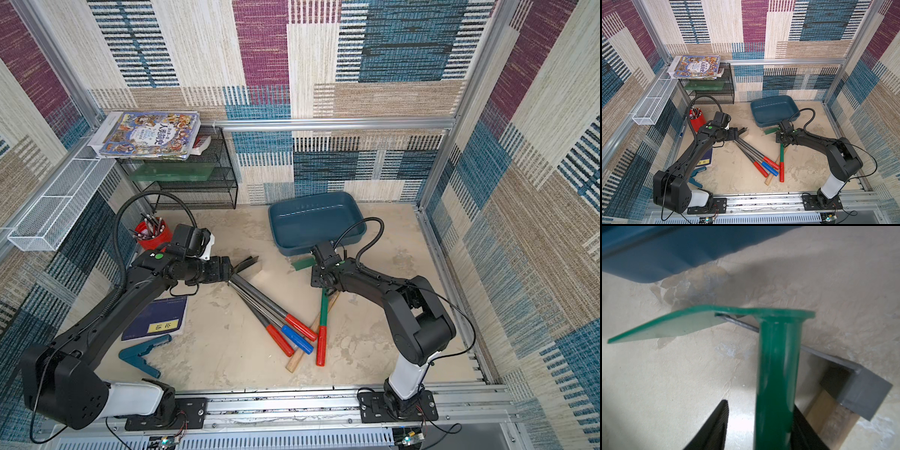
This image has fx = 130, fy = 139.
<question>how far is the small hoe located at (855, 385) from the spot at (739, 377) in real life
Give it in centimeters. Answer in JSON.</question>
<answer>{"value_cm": 10.1}</answer>
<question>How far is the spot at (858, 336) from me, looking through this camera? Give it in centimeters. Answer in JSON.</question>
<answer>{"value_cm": 11.6}</answer>
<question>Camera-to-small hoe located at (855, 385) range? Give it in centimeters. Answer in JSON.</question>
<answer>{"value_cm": 8.8}</answer>
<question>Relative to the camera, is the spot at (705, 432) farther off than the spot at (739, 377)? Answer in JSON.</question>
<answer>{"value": false}</answer>
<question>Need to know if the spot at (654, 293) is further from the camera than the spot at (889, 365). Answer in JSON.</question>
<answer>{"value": true}</answer>
